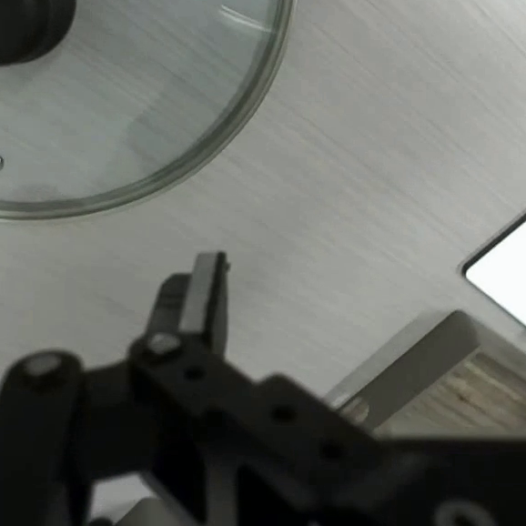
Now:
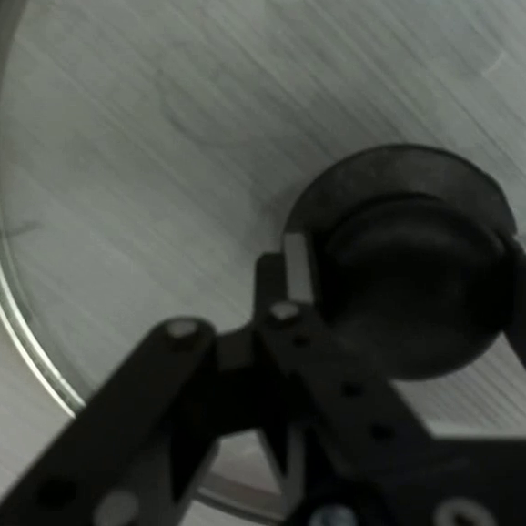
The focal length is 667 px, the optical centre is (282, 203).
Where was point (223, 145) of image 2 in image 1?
out of view
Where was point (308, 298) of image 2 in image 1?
on the gripper
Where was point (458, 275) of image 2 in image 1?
out of view
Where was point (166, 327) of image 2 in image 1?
on the gripper
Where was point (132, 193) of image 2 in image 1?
out of view
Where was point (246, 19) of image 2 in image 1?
out of view
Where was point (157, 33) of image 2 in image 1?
out of view
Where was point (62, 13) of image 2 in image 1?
out of view
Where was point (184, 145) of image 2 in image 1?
out of view
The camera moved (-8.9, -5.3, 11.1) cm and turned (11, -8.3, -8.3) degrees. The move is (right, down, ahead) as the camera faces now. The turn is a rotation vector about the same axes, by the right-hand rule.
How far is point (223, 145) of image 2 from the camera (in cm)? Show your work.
Same point in image 1: out of view, so can't triangulate
Estimated depth ≈ 19.7 cm
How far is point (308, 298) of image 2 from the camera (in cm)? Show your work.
Same point in image 1: it moves with the camera, so can't triangulate
Estimated depth ≈ 13.2 cm
